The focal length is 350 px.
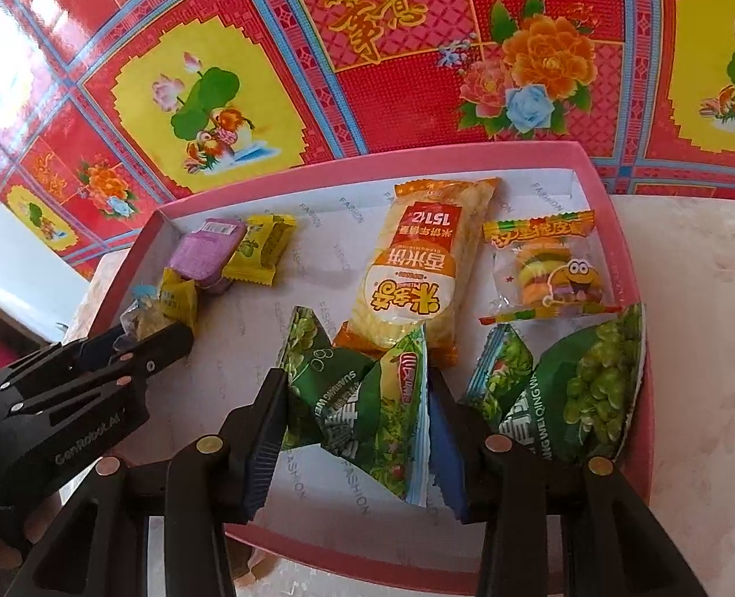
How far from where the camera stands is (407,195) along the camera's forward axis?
6.63 inches

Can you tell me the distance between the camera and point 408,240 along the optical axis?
0.143m

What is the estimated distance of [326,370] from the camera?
0.114 metres

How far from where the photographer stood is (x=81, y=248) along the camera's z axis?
302mm

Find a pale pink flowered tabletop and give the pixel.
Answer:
(729, 331)

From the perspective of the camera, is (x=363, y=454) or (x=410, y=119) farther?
(x=410, y=119)

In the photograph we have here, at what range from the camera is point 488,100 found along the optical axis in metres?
0.132

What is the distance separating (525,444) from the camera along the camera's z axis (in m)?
0.084

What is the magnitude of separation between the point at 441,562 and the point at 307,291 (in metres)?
0.136

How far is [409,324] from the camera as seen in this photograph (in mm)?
122

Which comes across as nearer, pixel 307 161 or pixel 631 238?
pixel 631 238

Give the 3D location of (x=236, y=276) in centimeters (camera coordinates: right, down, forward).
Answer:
(-7.2, -1.2, 18.3)

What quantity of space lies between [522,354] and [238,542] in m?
0.127

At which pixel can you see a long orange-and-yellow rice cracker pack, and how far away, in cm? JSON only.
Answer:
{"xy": [413, 274], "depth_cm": 13.2}

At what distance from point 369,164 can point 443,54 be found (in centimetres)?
7.0

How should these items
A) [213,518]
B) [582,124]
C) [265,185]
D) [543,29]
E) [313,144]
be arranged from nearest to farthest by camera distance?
[213,518], [543,29], [582,124], [313,144], [265,185]

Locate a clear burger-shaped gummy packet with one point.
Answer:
(551,267)

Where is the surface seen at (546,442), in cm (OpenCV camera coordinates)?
(5.0, 4.0, 8.3)

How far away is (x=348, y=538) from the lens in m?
0.109

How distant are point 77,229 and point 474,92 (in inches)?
14.73

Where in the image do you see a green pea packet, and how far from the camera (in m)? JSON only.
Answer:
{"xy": [362, 405], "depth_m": 0.106}
